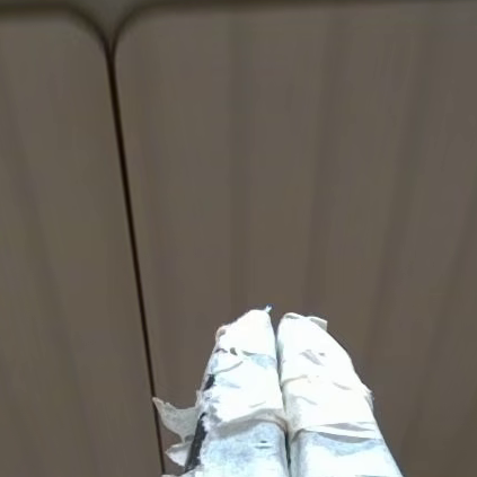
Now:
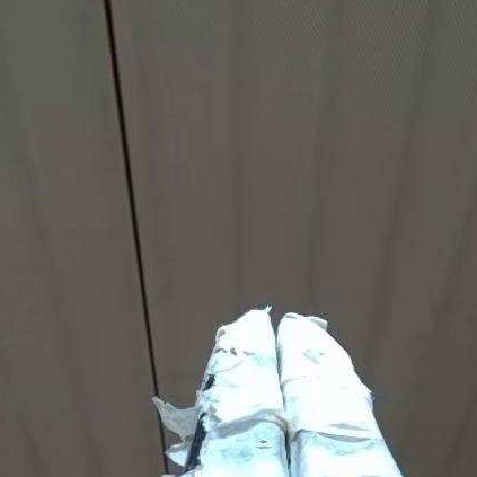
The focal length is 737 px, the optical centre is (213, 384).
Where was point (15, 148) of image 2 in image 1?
[91, 470]
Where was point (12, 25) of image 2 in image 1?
[96, 422]
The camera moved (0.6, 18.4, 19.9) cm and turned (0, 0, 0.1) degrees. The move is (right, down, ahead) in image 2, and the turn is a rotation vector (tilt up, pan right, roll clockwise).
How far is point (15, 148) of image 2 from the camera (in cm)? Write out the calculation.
Match in image 1: (91, 470)
Lens distortion: small
Without the rotation = (91, 470) rotated by (0, 0, -0.1) degrees = (91, 470)
Shift in y = 470 - 148 = 322 px
Pixels from centre = 470 - 384 = 86 px
Depth = (focal length * move down - pixels from centre * move ahead) / shift = (737 * 18.4 - 86 * 19.9) / 322 = (13560.8 - 1711.4) / 322 = 11849.4 / 322 = 36.8 cm
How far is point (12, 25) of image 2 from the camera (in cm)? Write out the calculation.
Match in image 1: (96, 422)
Lens distortion: small
Without the rotation = (96, 422) rotated by (0, 0, -0.1) degrees = (96, 422)
Shift in y = 422 - 25 = 397 px
Pixels from centre = 422 - 384 = 38 px
Depth = (focal length * move down - pixels from centre * move ahead) / shift = (737 * 18.4 - 38 * 19.9) / 397 = (13560.8 - 756.2) / 397 = 12804.6 / 397 = 32.3 cm
